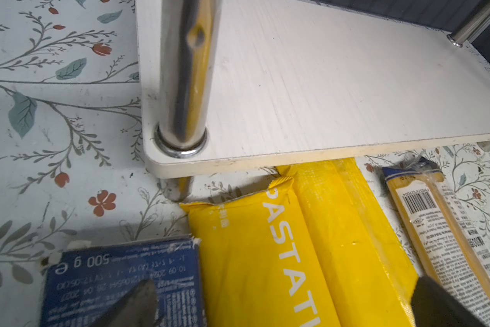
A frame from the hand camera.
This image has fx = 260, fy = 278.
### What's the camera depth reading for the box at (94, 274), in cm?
13.0

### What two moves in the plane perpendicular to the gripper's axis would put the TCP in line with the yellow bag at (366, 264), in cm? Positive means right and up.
[+6.1, -7.8]

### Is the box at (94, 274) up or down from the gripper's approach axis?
down

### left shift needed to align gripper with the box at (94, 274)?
Yes

